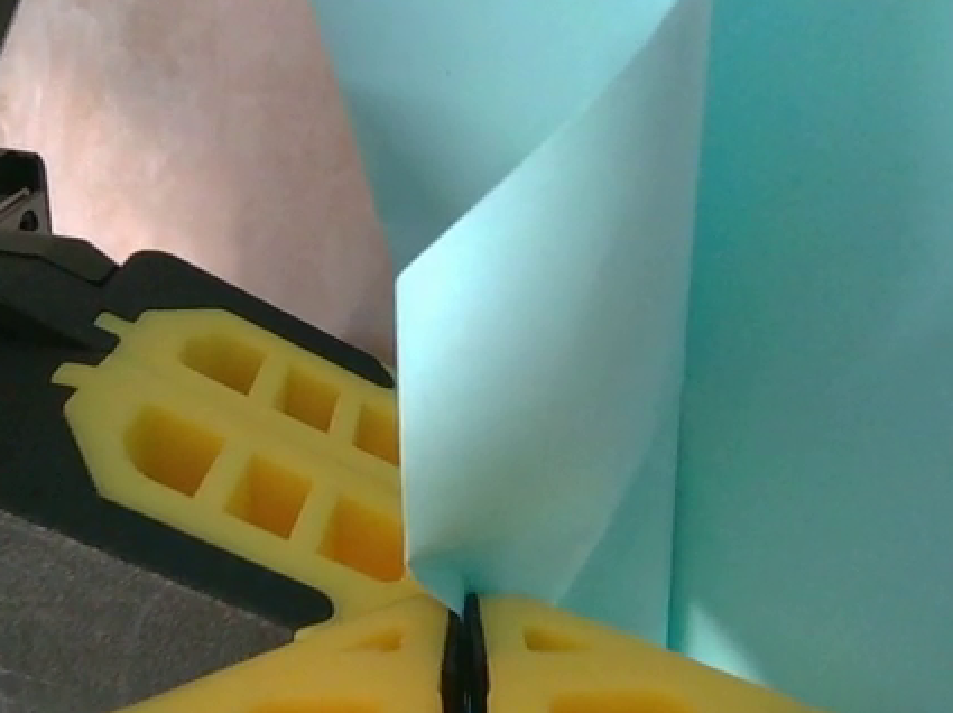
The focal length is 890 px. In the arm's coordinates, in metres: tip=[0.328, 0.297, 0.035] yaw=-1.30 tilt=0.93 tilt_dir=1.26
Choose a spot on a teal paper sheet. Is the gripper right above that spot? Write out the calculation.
Teal paper sheet: at (924, 377)
Where the gripper would land: (616, 587)
Error right in the image ≈ 0.036 m
Error up in the image ≈ 0.028 m
Image right, in the arm's axes = (cos(yaw), sin(yaw)) = (cos(-1.30), sin(-1.30)) = (0.267, -0.964)
Image up, in the arm's axes = (-sin(yaw), cos(yaw)) = (0.964, 0.267)
Move = error right * image right + error up * image up = 0.036 * (0.267, -0.964) + 0.028 * (0.964, 0.267) = (0.037, -0.027) m
New position = tip + move = (0.328, 0.297) + (0.037, -0.027) = (0.365, 0.270) m
Length of the move = sqrt(0.037^2 + (-0.027)^2) = 0.046 m
Lined up (within 0.02 m)? 0.046 >= 0.02, so no
